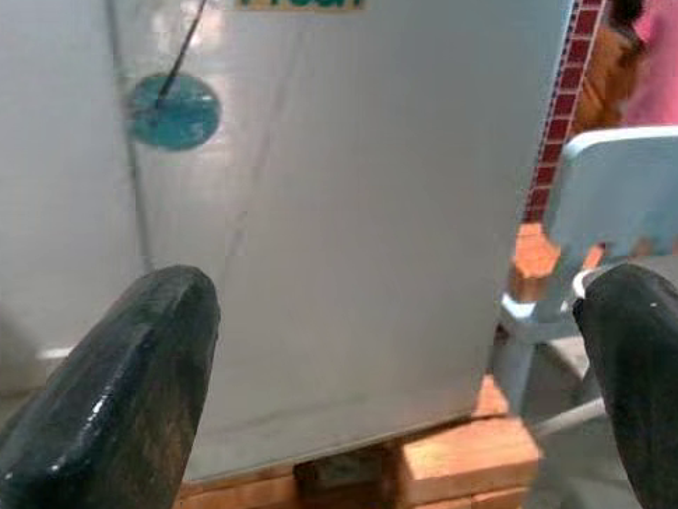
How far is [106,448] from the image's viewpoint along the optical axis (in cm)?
6.1

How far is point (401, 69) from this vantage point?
1.752 feet

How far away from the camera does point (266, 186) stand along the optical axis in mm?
548

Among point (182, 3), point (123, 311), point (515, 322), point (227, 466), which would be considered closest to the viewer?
point (123, 311)

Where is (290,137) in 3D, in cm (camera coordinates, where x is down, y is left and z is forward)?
(-10.8, 4.5, 53.0)

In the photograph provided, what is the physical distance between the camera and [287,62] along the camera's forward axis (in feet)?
1.621

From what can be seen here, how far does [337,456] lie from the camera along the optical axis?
101.4 centimetres

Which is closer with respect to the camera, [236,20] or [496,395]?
[236,20]

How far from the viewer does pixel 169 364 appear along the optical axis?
0.252ft

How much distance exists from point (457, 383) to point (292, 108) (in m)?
0.492

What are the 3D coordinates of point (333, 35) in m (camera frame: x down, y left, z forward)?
(-0.189, 0.005, 0.496)

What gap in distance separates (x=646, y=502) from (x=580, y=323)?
0.034 metres

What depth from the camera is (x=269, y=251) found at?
0.584 m

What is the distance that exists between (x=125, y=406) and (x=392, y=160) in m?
0.532

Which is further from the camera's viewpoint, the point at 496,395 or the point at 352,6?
the point at 496,395

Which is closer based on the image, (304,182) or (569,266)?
(304,182)

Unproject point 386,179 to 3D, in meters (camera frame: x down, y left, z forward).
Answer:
(-0.077, -0.049, 0.589)

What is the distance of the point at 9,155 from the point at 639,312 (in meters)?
1.035

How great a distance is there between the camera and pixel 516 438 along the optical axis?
2.802ft

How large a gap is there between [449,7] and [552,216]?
0.397m

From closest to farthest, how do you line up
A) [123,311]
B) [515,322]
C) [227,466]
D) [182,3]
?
[123,311] → [182,3] → [227,466] → [515,322]

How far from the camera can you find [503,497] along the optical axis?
85.1 centimetres

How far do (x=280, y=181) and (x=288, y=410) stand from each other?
0.319m
